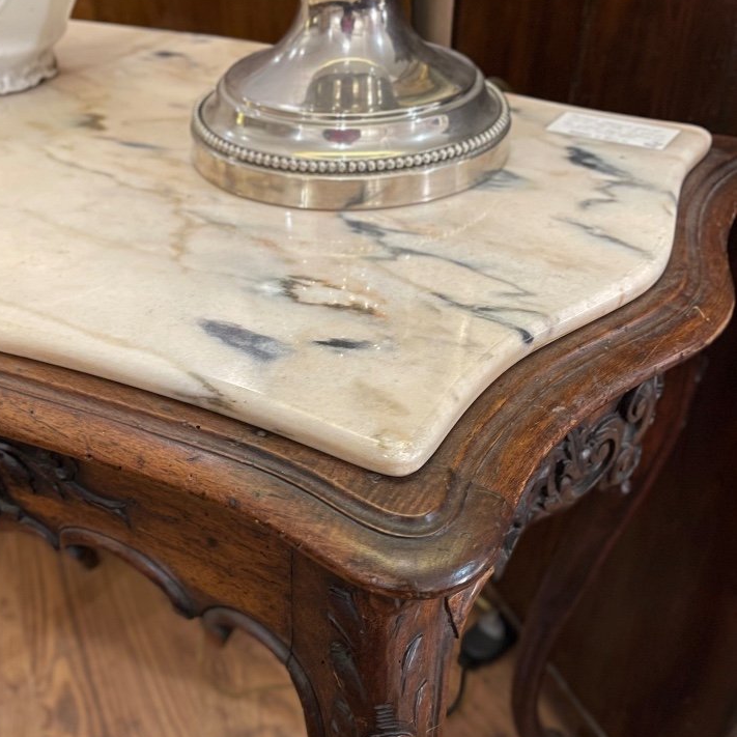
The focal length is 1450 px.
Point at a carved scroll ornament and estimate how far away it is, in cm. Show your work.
Position in the image: (589, 461)
Endpoints: (497, 566), (661, 389)
Apparent span = √((661 − 497)² + (566 − 389)²) = 241 px
True span ≈ 19.4 cm
Depth = focal length × true span / apparent span = 1450 × 19.4 / 241 = 116.7 cm
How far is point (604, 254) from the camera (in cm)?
111.1
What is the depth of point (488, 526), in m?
0.930
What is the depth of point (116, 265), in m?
1.117
